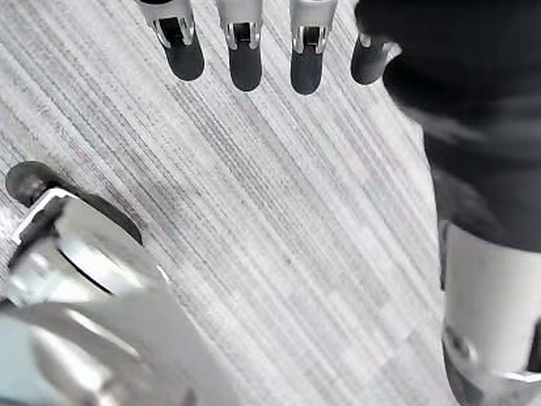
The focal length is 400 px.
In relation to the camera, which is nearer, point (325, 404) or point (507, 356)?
point (507, 356)

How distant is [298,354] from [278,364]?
35 millimetres

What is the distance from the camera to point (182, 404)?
17.2cm

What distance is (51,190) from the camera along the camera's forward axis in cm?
50.1

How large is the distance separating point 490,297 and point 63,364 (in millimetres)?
129

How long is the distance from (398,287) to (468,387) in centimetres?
64.8

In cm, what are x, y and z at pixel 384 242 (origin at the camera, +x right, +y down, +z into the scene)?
(20.0, 6.9, 68.7)

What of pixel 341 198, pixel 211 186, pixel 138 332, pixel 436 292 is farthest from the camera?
pixel 436 292

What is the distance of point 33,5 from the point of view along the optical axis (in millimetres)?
497

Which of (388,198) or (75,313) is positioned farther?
(388,198)

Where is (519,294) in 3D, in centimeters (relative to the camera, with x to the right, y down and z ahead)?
(4.7, 1.7, 7.4)

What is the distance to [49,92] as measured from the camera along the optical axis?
0.514 metres

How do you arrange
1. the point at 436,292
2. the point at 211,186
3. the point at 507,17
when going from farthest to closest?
the point at 436,292, the point at 211,186, the point at 507,17

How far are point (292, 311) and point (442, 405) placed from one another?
1.240 ft

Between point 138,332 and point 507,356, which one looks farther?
point 138,332

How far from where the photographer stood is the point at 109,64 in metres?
0.528

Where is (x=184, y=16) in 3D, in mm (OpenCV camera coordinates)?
(-31, -67, 140)

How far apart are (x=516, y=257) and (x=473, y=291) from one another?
0.50 inches

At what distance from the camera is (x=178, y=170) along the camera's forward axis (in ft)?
1.869

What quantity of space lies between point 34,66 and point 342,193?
1.535 ft

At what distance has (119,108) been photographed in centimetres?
53.8

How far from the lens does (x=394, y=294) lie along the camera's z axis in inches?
27.72

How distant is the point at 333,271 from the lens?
0.661 m
